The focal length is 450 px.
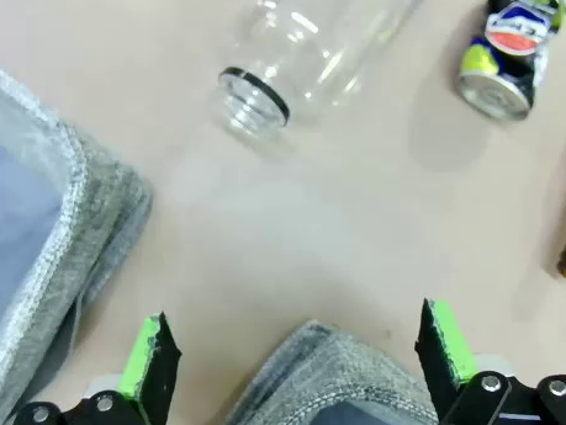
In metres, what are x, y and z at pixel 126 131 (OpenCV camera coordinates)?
(-0.091, -0.047, 0.248)

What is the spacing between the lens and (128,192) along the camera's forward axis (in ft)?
0.748

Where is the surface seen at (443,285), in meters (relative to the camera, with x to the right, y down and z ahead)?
(0.098, 0.045, 0.262)

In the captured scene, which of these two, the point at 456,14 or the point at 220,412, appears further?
the point at 456,14

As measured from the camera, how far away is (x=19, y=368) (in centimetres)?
15.8

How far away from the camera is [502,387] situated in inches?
3.67

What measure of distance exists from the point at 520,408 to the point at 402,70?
231mm

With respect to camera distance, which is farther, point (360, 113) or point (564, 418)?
point (360, 113)

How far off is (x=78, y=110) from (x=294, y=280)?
16.2 centimetres

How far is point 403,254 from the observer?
261 millimetres

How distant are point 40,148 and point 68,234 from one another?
0.337 feet

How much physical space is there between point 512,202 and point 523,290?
59 millimetres

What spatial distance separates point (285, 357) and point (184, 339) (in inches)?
2.24

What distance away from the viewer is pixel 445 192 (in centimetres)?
26.9

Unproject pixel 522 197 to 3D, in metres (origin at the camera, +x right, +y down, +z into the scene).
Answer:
(0.162, -0.010, 0.276)

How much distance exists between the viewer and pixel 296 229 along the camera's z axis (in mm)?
255

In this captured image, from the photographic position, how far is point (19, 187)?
229 millimetres

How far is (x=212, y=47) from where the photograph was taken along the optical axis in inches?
10.22

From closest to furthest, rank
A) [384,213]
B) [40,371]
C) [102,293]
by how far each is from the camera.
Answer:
[40,371] → [102,293] → [384,213]

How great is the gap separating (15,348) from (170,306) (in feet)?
0.356

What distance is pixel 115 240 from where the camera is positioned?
22.9 cm

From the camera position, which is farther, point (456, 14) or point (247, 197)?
point (456, 14)

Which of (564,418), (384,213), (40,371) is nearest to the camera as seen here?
(564,418)
